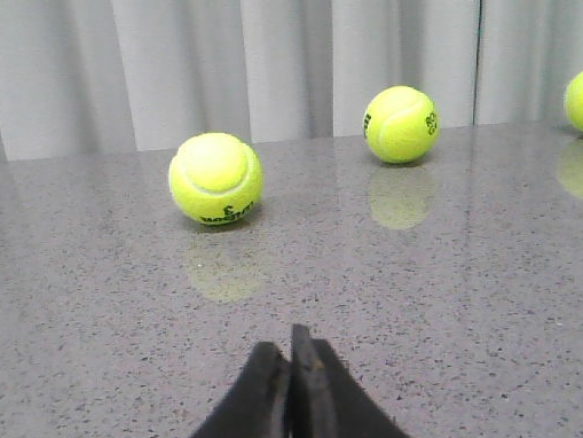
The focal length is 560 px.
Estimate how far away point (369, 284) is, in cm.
31.6
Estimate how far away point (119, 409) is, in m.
0.237
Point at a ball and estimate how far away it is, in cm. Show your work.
Position in the image: (214, 172)
Endpoints: (168, 179), (261, 179)
Size in the image = 261 − 168 = 93 px
Actual size ≈ 6.6 cm
Depth = focal length × actual size / size in the image = 560 × 6.6 / 93 = 39.7 cm
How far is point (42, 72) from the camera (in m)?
0.632
